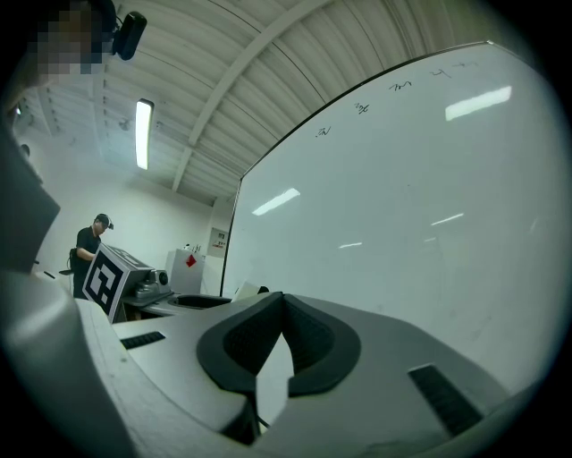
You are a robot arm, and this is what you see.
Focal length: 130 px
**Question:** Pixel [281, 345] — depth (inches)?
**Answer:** 9

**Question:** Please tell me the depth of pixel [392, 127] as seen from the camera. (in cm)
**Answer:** 18

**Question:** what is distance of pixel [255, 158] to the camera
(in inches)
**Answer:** 76

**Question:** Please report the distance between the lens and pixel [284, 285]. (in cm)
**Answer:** 26

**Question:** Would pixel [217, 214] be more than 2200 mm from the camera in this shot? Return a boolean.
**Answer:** True

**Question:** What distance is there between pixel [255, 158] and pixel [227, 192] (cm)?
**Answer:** 116

